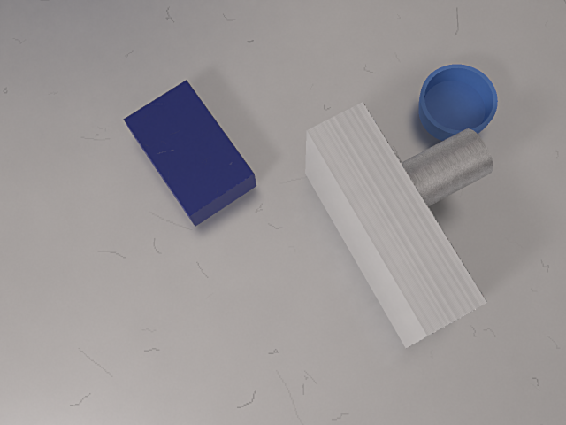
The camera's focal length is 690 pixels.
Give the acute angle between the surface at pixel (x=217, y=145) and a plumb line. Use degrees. 90°
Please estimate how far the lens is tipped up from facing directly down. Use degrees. 16°
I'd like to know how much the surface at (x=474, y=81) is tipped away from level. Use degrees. 83°
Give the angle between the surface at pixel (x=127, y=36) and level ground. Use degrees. 0°
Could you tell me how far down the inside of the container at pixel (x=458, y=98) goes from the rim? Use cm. 1.3 cm
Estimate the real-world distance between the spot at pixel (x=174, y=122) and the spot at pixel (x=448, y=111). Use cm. 15.5 cm
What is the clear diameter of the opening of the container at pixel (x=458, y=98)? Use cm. 3.8 cm
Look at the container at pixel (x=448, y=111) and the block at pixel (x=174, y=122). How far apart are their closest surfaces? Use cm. 10.0 cm
